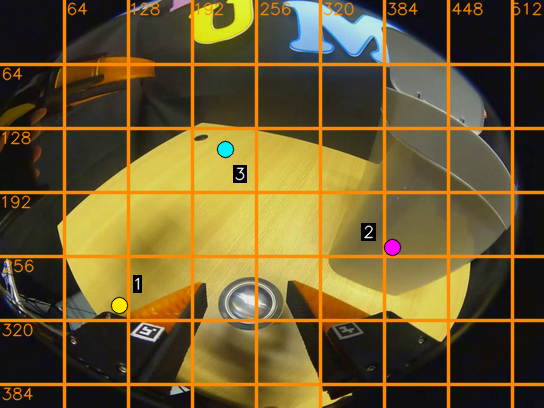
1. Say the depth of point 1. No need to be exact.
The camera is separated from point 1 by 178 millimeters.
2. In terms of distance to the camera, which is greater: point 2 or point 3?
Of point 2 and point 3, the camera is farther from point 3.
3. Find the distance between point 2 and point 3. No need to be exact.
From point 2 to point 3 it is 486 millimeters.
